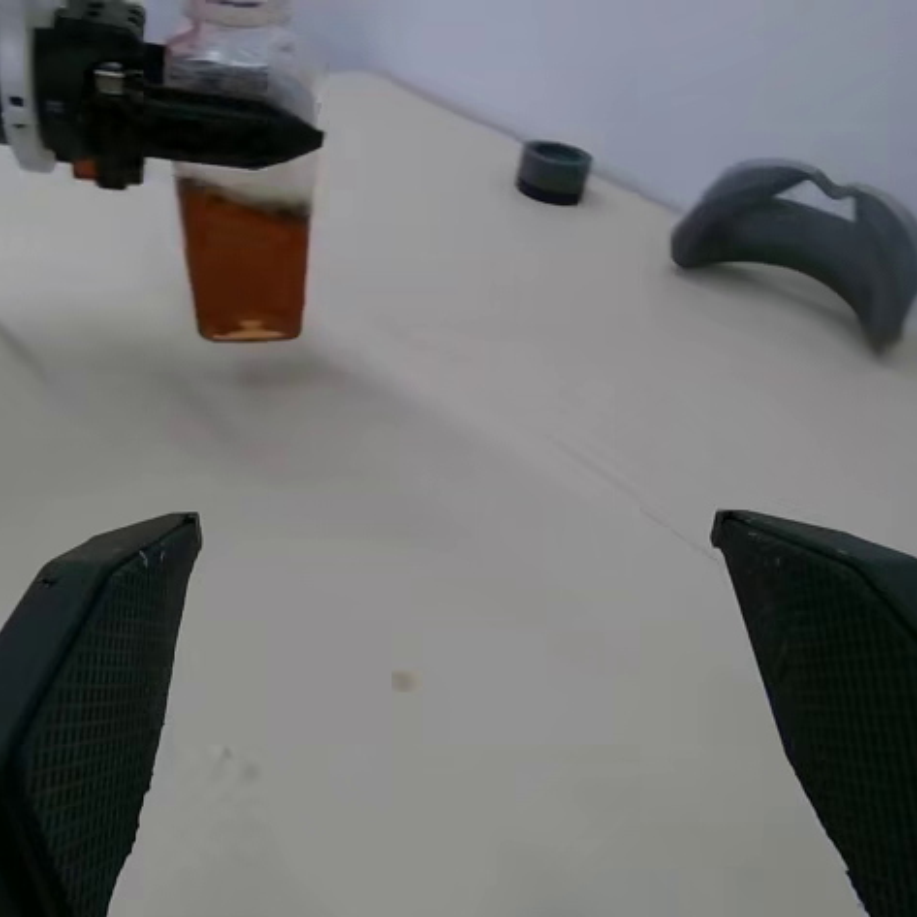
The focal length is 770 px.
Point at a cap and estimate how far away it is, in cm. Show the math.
Position in the image: (553, 175)
Edges: (519, 164), (585, 181)
Size in the image = √((585 - 519)² + (181 - 164)²) = 68 px
True size ≈ 6.1 cm
Distance from the camera = focal length × true size / size in the image = 770 × 6.1 / 68 = 69.1 cm
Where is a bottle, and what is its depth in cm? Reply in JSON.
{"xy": [233, 47], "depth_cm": 29.8}
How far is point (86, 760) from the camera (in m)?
0.07
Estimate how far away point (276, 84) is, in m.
0.30
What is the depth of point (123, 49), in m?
0.29
